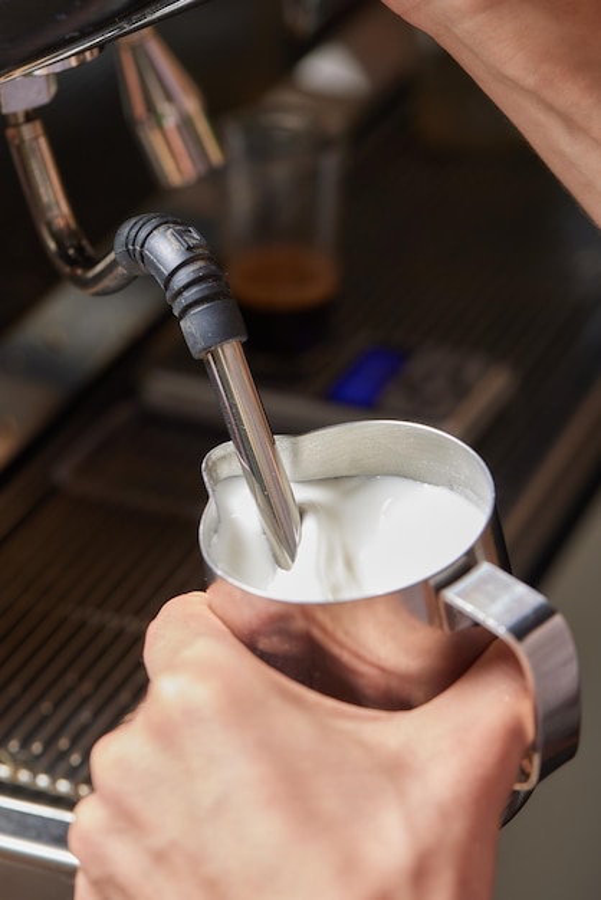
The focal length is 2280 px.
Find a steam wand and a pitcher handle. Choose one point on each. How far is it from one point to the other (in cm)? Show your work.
Steam wand: pixel (220, 358), depth ~ 58.1 cm
Pitcher handle: pixel (534, 657), depth ~ 55.0 cm
Difference across the image ~ 10.6 cm
Depth difference = 58.1 - 55.0 = 3.1 cm
Distance = sqrt(difference across the image**2 + depth difference**2) = sqrt(10.6**2 + 3.1**2) = 11.0 cm
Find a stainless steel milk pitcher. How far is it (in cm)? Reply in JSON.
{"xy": [407, 614], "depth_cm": 56.2}
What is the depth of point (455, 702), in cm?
57.7
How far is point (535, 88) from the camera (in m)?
0.709
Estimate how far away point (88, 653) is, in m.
0.814
